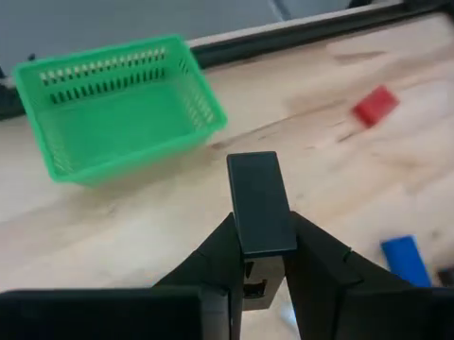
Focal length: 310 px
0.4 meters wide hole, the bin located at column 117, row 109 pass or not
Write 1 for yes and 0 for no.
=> 1
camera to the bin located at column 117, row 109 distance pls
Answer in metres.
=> 0.321
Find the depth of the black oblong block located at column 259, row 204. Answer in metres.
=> 0.090
